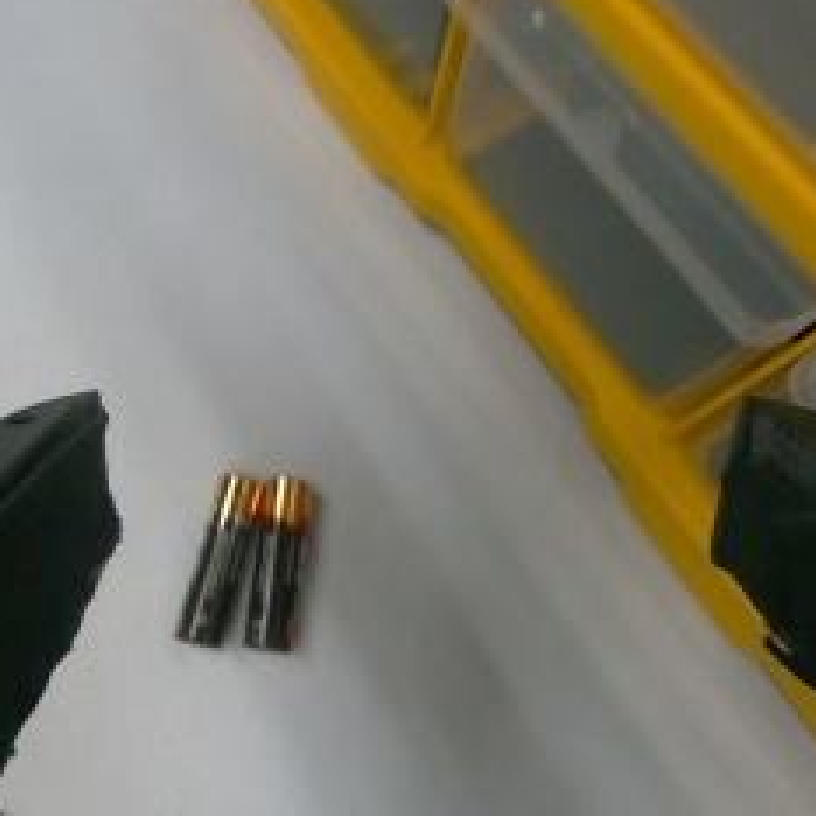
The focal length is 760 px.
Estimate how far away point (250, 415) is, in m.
0.25
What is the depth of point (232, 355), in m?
0.25
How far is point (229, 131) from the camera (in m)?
0.28
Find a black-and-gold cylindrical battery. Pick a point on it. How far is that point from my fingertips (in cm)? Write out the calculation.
Where the fingertips would meet: at (395, 439), depth ≈ 11.2 cm
Black-and-gold cylindrical battery: at (229, 527), depth ≈ 22.1 cm
Forward = object depth − fingertip depth = 22.1 − 11.2 = 10.9 cm
Right of the fingertips ≈ -3.9 cm
Down from the fingertips ≈ 3.2 cm
Total distance = √(forward² + right² + down²) = √(10.9² + (-3.9)² + 3.2²) = 12.0 cm
